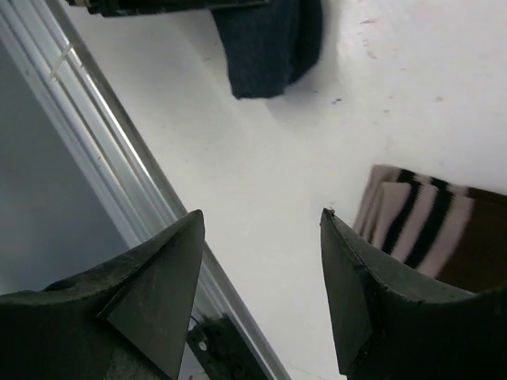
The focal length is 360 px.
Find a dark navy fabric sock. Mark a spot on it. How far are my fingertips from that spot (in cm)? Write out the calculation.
Where the fingertips would meet: pixel (260, 219), depth ≈ 14.9 cm
Dark navy fabric sock: pixel (271, 42), depth ≈ 20.2 cm
Forward = object depth - fingertip depth = 20.2 - 14.9 = 5.3 cm
Right of the fingertips ≈ 0.4 cm
Down from the fingertips ≈ -9.2 cm
Distance = sqrt(forward^2 + right^2 + down^2) = sqrt(5.3^2 + 0.4^2 + (-9.2)^2) = 10.6 cm
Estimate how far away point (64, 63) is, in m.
0.357
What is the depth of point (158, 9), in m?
0.195
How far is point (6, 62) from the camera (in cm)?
40.2
